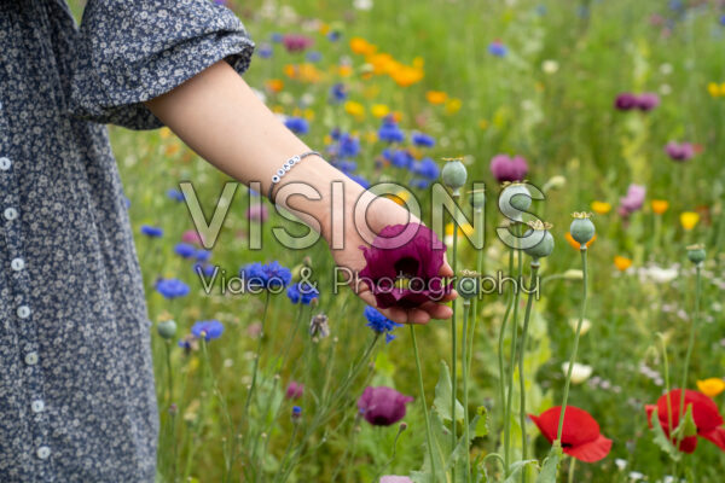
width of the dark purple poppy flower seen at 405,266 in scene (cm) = 8.0
